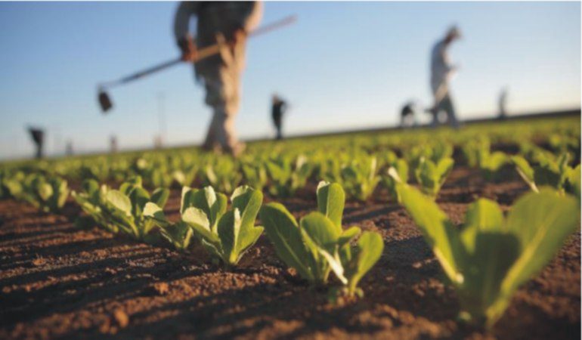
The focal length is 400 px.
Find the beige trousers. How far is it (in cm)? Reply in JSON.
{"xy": [223, 94], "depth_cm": 320.5}
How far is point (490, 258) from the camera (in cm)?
80.7
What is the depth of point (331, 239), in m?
0.899
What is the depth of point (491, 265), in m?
0.809
